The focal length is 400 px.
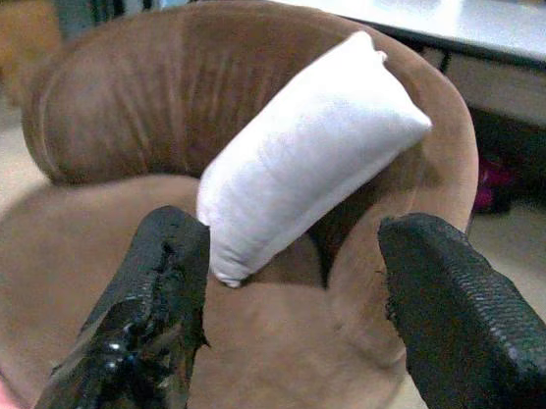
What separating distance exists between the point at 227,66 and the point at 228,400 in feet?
1.97

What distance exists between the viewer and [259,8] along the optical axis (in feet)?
2.67

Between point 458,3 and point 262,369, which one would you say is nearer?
point 262,369

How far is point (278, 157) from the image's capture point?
0.57m

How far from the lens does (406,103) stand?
0.49 metres

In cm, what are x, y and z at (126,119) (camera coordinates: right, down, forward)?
(-30.4, -17.7, 81.8)

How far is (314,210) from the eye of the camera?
0.57 meters

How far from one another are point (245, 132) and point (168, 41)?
0.32m

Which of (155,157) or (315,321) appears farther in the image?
(155,157)

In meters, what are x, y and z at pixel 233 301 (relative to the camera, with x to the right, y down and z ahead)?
(-0.061, 0.149, 0.620)

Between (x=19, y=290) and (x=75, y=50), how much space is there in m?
0.47

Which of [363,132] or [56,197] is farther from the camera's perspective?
[56,197]

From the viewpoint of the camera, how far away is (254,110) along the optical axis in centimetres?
78.6

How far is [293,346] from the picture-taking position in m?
0.58

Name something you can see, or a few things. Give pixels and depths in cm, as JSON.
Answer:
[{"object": "grey pillow", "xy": [307, 160], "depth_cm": 54.4}]

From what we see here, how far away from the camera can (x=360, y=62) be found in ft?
1.84

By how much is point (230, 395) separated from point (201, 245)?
48.4 cm

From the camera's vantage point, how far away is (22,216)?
29.46 inches
